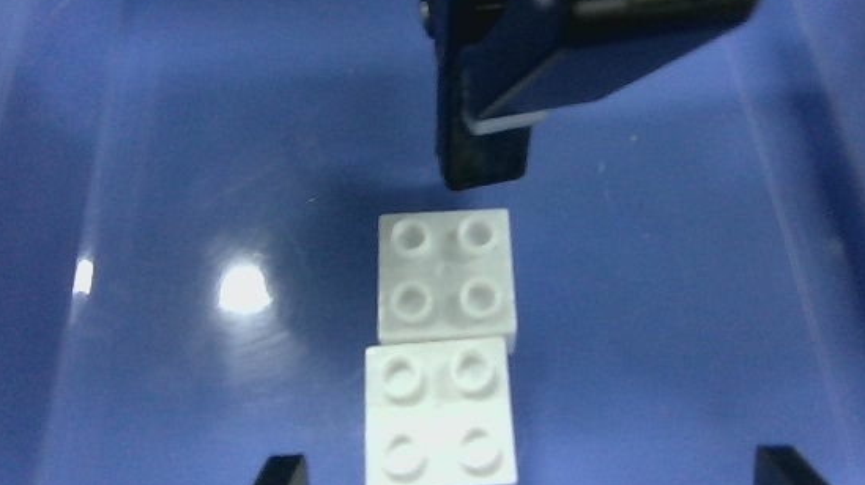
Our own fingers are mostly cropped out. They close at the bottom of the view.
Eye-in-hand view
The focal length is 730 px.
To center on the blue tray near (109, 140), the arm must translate left.
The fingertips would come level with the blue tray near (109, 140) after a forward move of 0.06 m.
